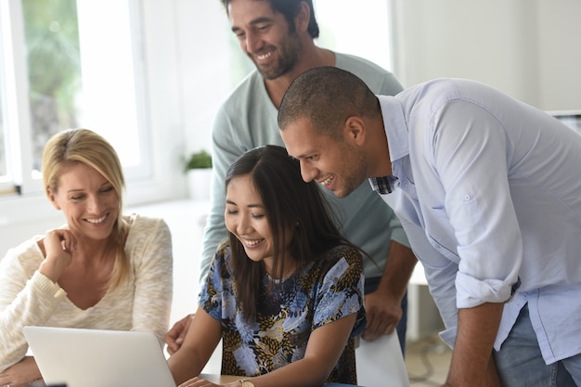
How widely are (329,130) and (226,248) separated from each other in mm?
623

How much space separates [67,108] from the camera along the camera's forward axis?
3.62m

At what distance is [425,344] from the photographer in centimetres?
445

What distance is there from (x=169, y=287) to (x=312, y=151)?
87 cm

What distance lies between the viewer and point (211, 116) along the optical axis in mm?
4250

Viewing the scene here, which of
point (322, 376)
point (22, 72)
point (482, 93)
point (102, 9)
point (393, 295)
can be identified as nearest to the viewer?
point (482, 93)

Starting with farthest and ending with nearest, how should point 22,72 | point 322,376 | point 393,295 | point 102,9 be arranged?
point 102,9 → point 22,72 → point 393,295 → point 322,376

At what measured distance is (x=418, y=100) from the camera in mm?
1485

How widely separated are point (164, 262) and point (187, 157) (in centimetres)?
202

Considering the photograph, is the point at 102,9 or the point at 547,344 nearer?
the point at 547,344

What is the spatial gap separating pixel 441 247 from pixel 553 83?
266 centimetres

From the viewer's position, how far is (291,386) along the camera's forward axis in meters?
1.66

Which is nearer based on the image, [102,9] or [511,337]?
[511,337]

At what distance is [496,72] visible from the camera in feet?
13.6

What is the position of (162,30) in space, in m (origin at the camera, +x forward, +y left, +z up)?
(3.98, 0.65, 0.84)

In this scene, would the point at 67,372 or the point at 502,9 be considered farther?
the point at 502,9

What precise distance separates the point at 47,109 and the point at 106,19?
626mm

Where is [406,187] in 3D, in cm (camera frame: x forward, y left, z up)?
(159, -24, 1)

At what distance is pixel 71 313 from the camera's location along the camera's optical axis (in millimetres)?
2121

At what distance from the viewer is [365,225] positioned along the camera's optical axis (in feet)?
7.18

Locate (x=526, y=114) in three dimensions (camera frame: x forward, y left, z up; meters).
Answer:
(1.46, -0.44, 0.15)

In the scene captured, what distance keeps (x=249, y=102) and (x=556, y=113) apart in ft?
6.04

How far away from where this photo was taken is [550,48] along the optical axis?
13.0 feet
